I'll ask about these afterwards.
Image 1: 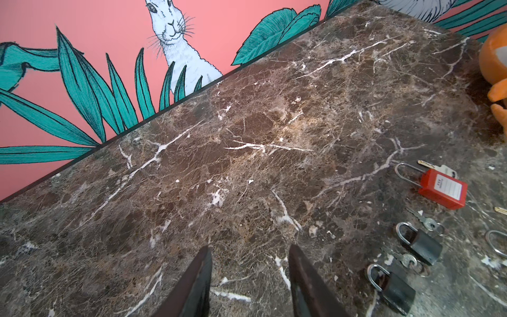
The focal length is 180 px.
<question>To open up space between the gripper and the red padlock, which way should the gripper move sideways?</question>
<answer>left</answer>
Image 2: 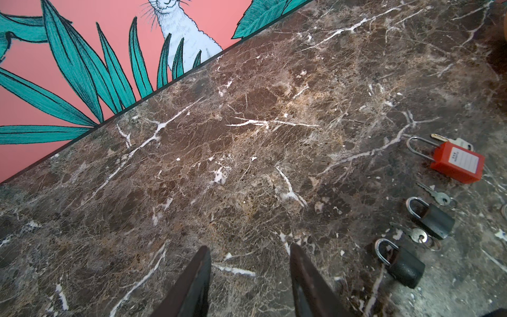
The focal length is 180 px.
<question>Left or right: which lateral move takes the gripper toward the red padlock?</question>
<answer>right</answer>
